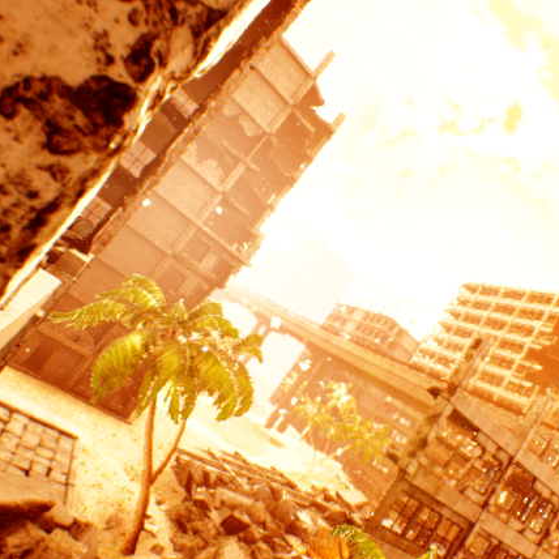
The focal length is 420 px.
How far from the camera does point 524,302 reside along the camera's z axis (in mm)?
62636

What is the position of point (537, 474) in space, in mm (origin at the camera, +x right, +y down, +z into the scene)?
(11658, 8837, 16847)

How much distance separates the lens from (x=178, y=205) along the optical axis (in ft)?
108

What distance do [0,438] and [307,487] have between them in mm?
43438

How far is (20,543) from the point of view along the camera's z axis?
477 inches

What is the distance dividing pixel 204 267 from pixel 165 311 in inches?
564

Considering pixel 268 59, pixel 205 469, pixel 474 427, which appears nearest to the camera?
pixel 474 427

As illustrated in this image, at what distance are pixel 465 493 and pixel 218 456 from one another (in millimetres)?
26817

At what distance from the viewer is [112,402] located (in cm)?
3287

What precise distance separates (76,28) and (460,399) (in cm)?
1661

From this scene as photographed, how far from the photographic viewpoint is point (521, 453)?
1624 centimetres

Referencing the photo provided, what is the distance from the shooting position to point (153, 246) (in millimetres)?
33056

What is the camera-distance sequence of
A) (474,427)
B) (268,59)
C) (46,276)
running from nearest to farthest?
1. (46,276)
2. (474,427)
3. (268,59)

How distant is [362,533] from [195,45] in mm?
11617

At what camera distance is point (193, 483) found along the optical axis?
26.2m

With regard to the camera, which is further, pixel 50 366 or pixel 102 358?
pixel 50 366

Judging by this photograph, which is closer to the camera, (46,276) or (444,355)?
(46,276)

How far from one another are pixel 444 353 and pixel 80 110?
2976 inches

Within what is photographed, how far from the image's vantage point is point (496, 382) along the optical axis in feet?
204

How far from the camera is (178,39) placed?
761 mm

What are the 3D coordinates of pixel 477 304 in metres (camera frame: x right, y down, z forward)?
(37.26, 4.91, 73.93)

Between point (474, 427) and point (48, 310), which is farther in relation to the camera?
point (474, 427)

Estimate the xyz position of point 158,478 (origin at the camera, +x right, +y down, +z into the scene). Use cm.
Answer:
(-741, 1261, 2645)
